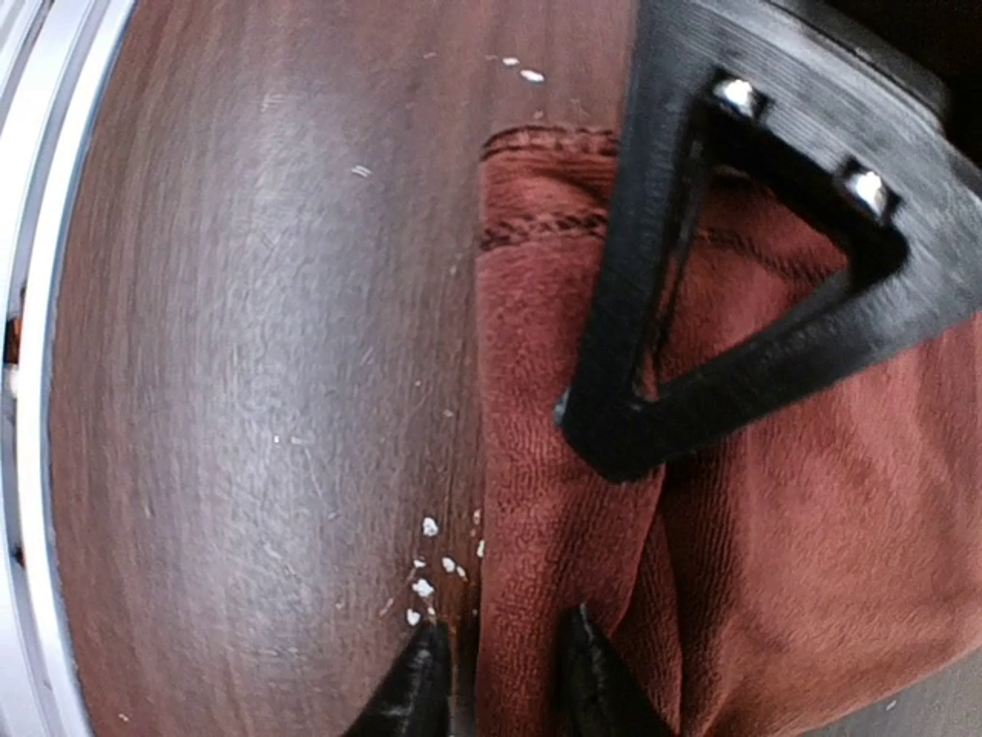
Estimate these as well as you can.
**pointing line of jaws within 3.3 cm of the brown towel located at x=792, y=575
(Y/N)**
N

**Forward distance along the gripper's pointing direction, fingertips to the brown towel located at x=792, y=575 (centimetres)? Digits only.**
1.9

